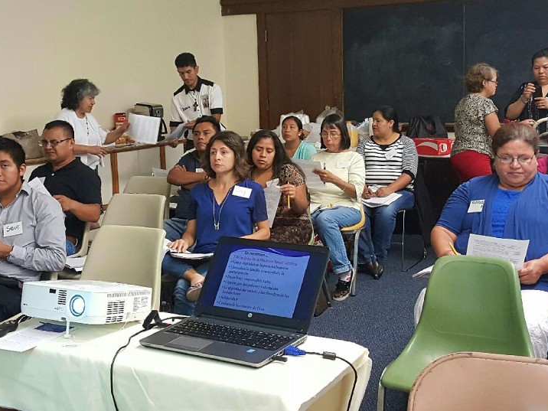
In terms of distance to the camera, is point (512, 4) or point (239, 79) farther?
point (239, 79)

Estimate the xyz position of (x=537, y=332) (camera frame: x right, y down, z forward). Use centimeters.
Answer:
(98, 47, 276)

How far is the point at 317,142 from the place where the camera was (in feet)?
22.3

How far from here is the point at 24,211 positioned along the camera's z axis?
3233 millimetres

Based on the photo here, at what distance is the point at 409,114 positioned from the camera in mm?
7929

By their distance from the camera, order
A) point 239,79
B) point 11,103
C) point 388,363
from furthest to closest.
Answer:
point 239,79 > point 11,103 > point 388,363

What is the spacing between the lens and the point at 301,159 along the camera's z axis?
210 inches

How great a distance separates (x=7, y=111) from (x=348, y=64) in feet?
12.6

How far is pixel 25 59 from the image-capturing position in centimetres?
630

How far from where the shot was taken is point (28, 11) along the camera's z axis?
20.8ft

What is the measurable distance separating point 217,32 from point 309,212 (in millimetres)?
4958

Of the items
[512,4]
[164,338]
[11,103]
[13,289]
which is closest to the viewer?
[164,338]

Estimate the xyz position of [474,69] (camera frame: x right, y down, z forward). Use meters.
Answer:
(1.44, -0.98, 5.33)

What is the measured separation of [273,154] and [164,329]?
2.38 m

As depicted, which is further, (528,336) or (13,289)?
(13,289)

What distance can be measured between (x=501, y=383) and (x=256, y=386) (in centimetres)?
57

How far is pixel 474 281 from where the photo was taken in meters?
2.61

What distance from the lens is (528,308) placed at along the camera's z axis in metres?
2.81

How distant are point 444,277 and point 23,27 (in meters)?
4.91

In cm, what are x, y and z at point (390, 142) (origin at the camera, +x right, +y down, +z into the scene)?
(90, -49, 572)

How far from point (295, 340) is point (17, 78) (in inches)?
196

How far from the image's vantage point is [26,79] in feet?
20.7

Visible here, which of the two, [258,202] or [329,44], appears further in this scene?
[329,44]
